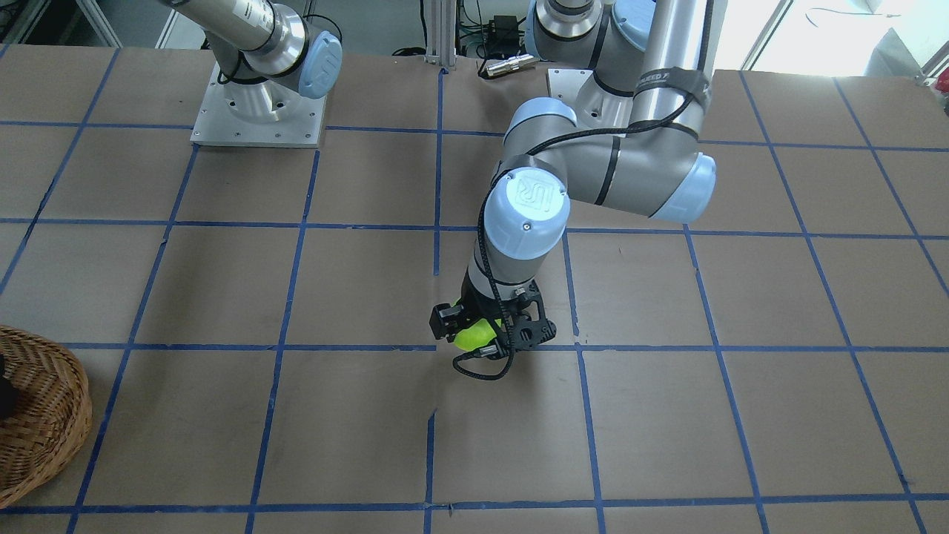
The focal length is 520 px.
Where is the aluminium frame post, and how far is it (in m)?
(440, 15), 1.092 m
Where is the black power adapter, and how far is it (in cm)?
(506, 38), 221.7 cm
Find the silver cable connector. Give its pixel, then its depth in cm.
(518, 63), 118.4 cm
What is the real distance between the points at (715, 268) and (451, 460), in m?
0.587
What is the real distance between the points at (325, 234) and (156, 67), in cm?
61.6
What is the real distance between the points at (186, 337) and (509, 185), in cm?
64.8
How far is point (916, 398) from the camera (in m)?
0.845
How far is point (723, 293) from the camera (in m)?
0.928
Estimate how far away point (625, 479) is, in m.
0.764
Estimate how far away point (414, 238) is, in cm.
95.5
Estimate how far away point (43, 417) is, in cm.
74.7
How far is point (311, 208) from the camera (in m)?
0.982
